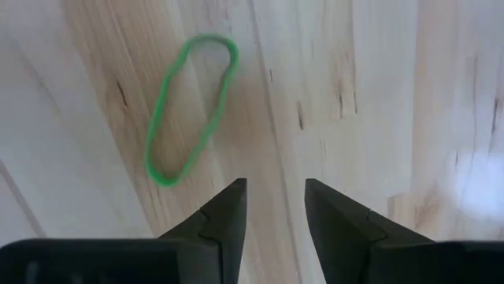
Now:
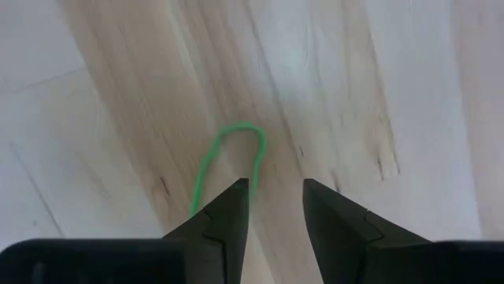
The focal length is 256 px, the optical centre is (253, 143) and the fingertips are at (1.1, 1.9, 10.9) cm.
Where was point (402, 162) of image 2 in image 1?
[360, 102]
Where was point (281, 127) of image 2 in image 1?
[253, 43]
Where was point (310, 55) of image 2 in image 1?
out of view
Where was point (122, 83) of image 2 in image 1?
out of view
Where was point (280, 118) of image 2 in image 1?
[253, 33]
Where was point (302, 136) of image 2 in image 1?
[273, 59]
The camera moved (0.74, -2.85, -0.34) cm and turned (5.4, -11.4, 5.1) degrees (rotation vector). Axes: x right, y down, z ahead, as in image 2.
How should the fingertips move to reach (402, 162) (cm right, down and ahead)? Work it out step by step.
Match in image 1: (360, 102)
Lens distortion: small
Without the rotation = (360, 102) rotated by (-5.4, 11.4, -5.1) degrees = (421, 111)
Parallax in y = 111 - 162 = -51 px
Pixels from centre = 111 - 143 = -32 px
Depth = (focal length × move down - pixels from centre × move ahead) / parallax = (256 × (-2.85) - (-32) × (-0.34)) / (-51) = (-729.6 - 10.88) / (-51) = -740.48 / (-51) = 14.5 cm
Right of the camera = (x - centre x) × depth / focal length = (402 - 253) × 14.5 / 256 = 8.4 cm
Down from the camera = (y - centre y) × depth / focal length = (162 - 143) × 14.5 / 256 = 1.1 cm
From the fingertips = (right, down, depth) - fingertips = (8.4, 1.1, 14.5) - (1.1, 1.9, 10.9) = (7.3, -0.8, 3.6) cm
Between the fingers? no
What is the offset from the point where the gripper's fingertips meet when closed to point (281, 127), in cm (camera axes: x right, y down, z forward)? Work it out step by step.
Match in image 1: (253, 43)
Lens distortion: small
Without the rotation = (253, 43) rotated by (-5.4, 11.4, -5.1) degrees = (296, 67)
Parallax in y = 67 - 127 = -60 px
Pixels from centre = 67 - 143 = -76 px
Depth = (focal length × move down - pixels from centre × move ahead) / parallax = (256 × (-2.85) - (-76) × (-0.34)) / (-60) = (-729.6 - 25.84) / (-60) = -755.44 / (-60) = 12.6 cm
Right of the camera = (x - centre x) × depth / focal length = (281 - 253) × 12.6 / 256 = 1.4 cm
Down from the camera = (y - centre y) × depth / focal length = (127 - 143) × 12.6 / 256 = -0.8 cm
From the fingertips = (right, down, depth) - fingertips = (1.4, -0.8, 12.6) - (1.1, 1.9, 10.9) = (0.3, -2.7, 1.7) cm
Between the fingers? no
